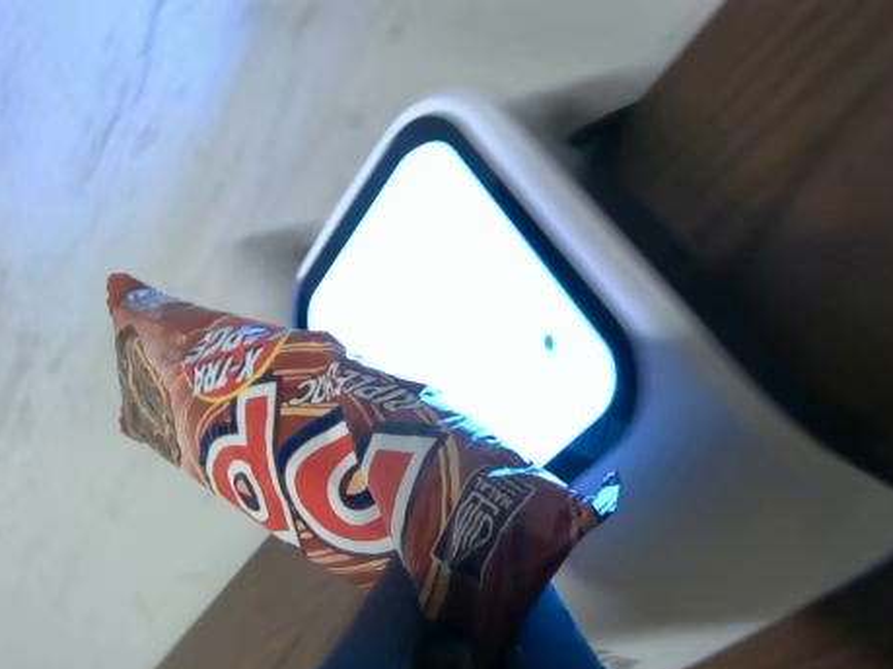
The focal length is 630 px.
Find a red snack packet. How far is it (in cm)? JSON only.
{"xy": [316, 438], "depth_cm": 9.3}
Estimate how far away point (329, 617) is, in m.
0.289
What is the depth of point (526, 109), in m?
0.207
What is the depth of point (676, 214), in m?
0.185
